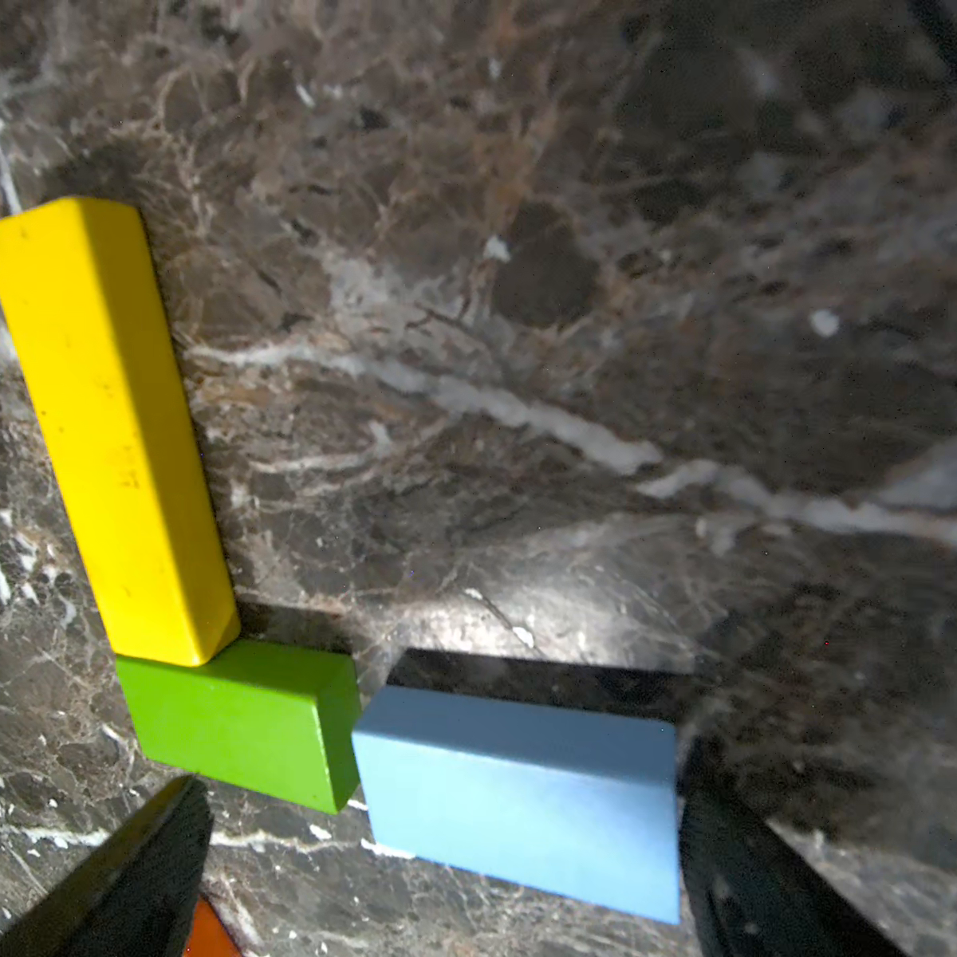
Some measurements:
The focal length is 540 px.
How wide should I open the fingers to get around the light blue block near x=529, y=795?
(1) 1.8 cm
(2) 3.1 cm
2

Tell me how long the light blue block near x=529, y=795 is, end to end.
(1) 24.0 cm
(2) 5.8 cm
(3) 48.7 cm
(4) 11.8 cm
2

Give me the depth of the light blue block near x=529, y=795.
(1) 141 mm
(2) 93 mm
2

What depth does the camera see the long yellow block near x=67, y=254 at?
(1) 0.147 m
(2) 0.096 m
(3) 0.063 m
2

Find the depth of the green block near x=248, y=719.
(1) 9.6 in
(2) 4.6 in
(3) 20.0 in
2

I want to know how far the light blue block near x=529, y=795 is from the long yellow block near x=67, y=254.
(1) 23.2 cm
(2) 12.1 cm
2

